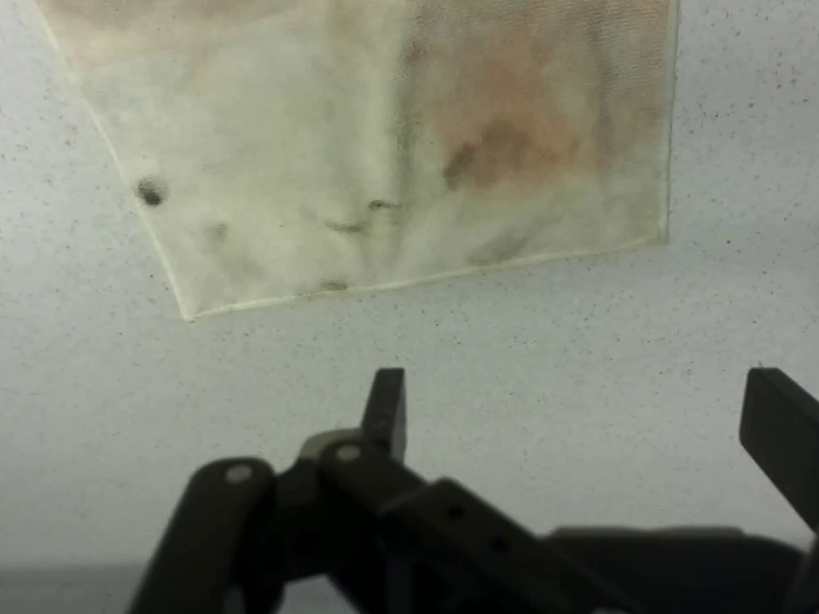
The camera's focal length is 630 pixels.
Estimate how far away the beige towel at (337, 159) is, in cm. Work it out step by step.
Physical size ≈ 29.3 cm
Opposite edges: (117, 159), (667, 159)
Size in the image = 667 − 117 = 550 px
Depth = focal length × physical size ÷ size in the image = 630 × 29.3 ÷ 550 = 33.6 cm
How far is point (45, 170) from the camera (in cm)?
33.5
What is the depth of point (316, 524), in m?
0.114
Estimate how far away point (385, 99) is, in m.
0.304
